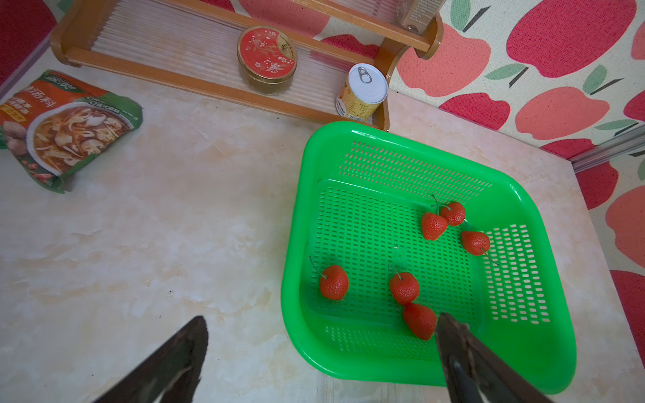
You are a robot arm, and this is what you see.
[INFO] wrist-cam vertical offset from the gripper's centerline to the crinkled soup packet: Up 46 mm.
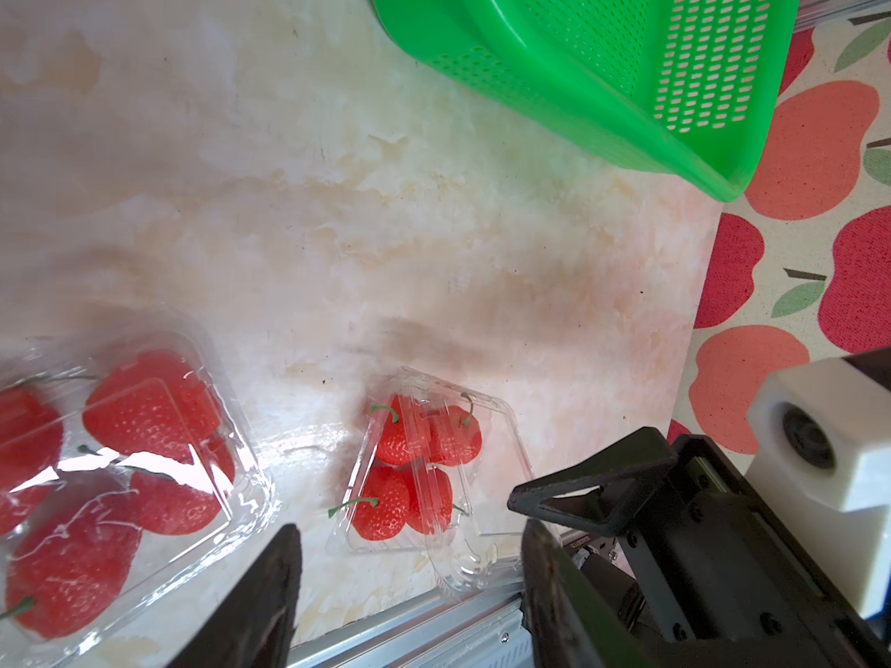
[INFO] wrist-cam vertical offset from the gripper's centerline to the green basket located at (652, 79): Up 125 mm.
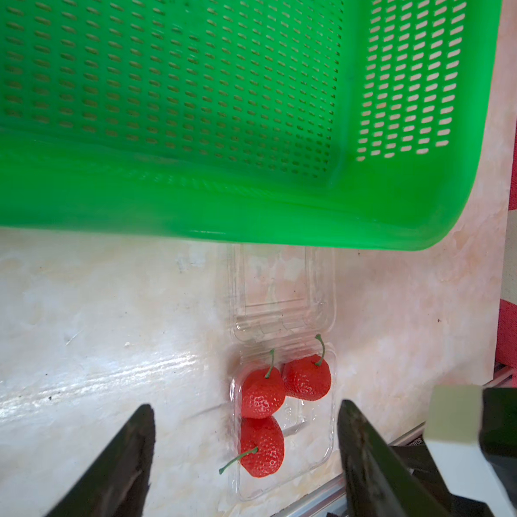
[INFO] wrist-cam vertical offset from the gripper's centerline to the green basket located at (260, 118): Up 72 mm.
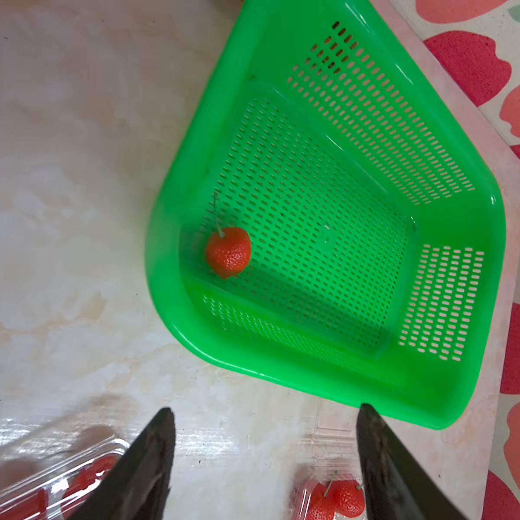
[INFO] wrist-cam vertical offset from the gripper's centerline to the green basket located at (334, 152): Up 37 mm.
